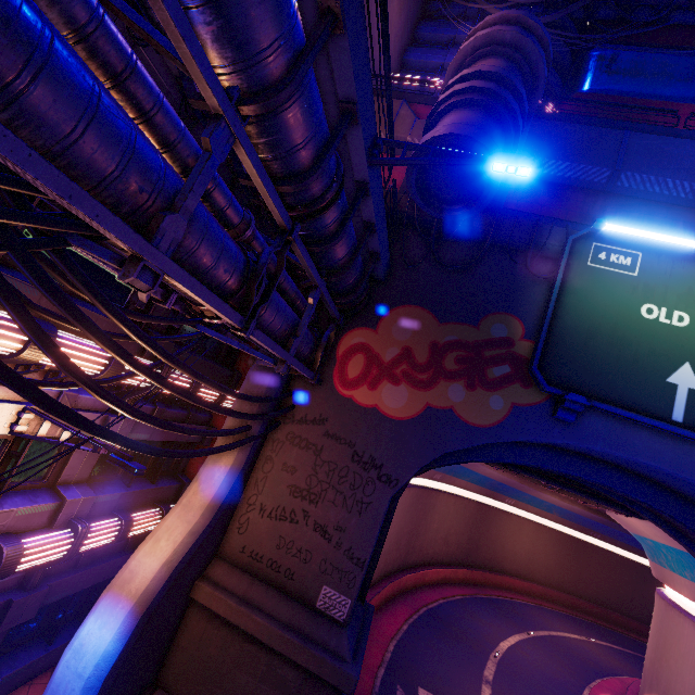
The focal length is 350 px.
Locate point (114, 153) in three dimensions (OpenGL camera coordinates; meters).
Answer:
(-2.46, 2.05, -3.67)

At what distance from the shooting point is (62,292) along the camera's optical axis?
391 cm

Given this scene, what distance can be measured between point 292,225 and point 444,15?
118 feet

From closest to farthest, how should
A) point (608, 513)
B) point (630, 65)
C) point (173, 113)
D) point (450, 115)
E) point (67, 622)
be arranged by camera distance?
point (173, 113) → point (450, 115) → point (67, 622) → point (608, 513) → point (630, 65)

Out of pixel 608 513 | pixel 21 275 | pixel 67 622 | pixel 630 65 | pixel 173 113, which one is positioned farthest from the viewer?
pixel 630 65

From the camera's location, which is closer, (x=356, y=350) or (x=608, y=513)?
(x=356, y=350)

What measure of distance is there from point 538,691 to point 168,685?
21.8 metres

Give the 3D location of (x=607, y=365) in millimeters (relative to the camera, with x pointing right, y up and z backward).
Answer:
(7636, -526, -10203)

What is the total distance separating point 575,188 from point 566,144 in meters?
1.88

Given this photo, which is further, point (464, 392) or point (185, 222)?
point (464, 392)

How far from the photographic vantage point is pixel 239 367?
1513 cm

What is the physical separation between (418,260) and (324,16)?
8.68 m

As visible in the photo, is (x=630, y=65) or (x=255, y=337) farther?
(x=630, y=65)

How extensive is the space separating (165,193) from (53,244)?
4.51 feet

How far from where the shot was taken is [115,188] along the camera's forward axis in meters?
3.86

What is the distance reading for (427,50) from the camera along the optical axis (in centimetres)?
2850

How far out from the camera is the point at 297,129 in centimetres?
547

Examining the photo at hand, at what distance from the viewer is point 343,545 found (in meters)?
10.6

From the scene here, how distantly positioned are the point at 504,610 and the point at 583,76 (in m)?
45.0

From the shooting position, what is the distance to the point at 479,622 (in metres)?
26.5

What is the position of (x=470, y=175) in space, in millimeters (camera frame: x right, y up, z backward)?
(3408, 4760, -9609)

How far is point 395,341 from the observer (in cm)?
1216

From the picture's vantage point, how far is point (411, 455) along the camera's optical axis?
11.0m
